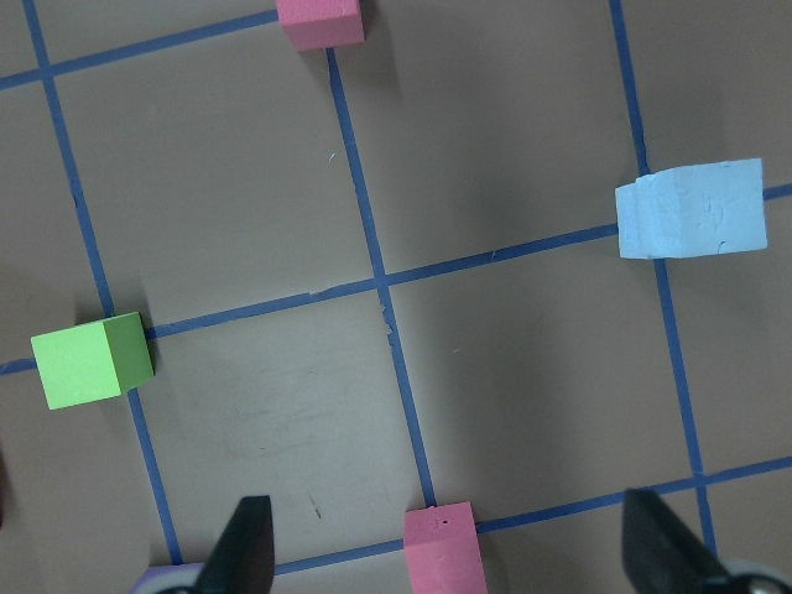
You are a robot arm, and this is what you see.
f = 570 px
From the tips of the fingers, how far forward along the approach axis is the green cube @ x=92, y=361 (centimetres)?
29.1 centimetres
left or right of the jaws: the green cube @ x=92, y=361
left
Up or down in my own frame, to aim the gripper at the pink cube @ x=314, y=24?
up
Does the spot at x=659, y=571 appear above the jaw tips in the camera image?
no
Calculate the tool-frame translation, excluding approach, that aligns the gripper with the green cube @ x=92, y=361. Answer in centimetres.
25.8 centimetres left / 2.5 centimetres down
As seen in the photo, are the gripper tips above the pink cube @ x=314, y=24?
no
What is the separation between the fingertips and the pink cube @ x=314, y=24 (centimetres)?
39.2 centimetres
